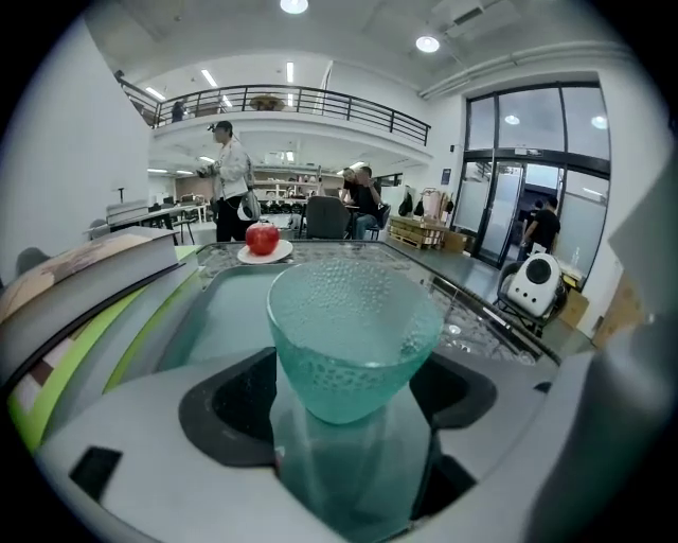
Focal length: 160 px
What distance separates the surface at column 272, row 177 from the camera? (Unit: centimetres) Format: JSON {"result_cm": 347}
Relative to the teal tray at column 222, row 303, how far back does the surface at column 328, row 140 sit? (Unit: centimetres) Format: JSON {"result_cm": 309}
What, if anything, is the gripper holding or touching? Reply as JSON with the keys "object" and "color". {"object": "cup", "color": "teal"}
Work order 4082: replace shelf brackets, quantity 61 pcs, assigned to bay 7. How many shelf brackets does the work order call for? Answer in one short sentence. The work order calls for 61 pcs.
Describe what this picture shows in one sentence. A fisheye view from a gripper shows a translucent teal cup in front of it, with books, a tray and a red fruit on a plate on a table, and people in a large room with a balcony behind.
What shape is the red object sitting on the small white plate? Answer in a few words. Roughly round
